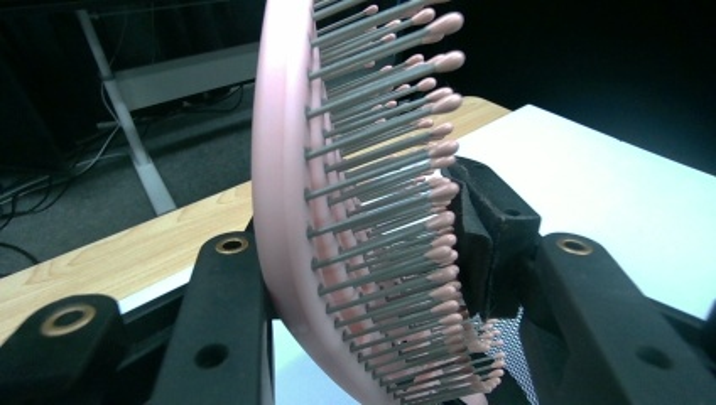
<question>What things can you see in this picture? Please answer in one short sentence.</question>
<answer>A pink hairbrush, black gripper fingers, a wooden table with a white sheet on it, and some cables on the floor.</answer>
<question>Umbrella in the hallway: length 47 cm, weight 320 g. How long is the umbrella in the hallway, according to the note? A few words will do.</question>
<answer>It is 47 cm long.</answer>
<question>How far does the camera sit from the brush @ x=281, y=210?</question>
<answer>I'd estimate 6.2 cm.</answer>
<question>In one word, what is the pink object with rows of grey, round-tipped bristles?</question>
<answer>Hairbrush</answer>
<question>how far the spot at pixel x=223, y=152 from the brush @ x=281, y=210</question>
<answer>roughly 162.9 cm</answer>
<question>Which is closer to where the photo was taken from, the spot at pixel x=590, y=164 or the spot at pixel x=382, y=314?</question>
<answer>The nearer one is the spot at pixel x=382, y=314.</answer>
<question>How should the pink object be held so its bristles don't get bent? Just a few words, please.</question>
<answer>Grip it by its solid frame.</answer>
